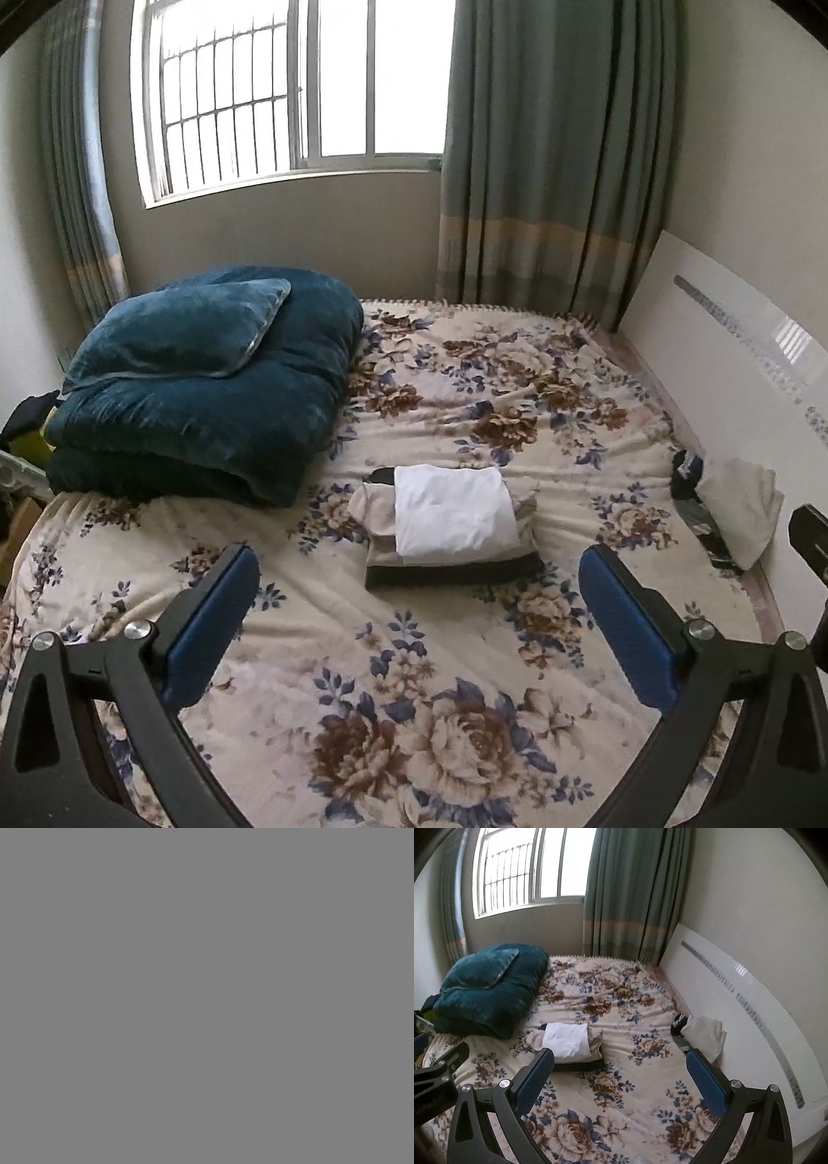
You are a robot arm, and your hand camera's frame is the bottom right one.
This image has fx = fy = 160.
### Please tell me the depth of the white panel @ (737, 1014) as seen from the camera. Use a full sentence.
In camera coordinates, the white panel @ (737, 1014) has a depth of 24.8 inches.

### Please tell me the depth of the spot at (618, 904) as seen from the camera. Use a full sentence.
In camera coordinates, the spot at (618, 904) has a depth of 44.9 inches.

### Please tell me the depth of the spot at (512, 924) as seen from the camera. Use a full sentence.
In camera coordinates, the spot at (512, 924) has a depth of 46.4 inches.

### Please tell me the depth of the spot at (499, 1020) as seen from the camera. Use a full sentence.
In camera coordinates, the spot at (499, 1020) has a depth of 21.7 inches.

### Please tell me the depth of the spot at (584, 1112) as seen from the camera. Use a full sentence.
In camera coordinates, the spot at (584, 1112) has a depth of 18.6 inches.

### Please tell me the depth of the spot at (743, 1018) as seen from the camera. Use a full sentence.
In camera coordinates, the spot at (743, 1018) has a depth of 23.2 inches.

